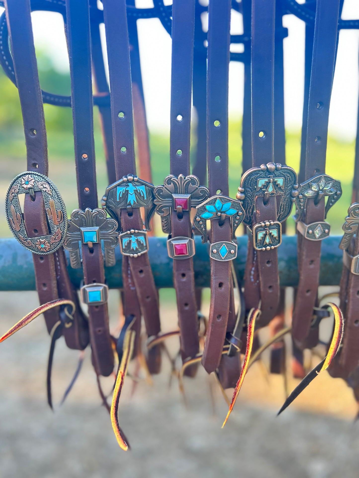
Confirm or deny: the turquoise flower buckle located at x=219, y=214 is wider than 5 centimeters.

no

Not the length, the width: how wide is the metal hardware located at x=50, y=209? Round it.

approximately 4 centimeters

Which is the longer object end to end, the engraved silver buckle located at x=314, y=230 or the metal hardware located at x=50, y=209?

the metal hardware

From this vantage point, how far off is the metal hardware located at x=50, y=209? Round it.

approximately 37 centimeters

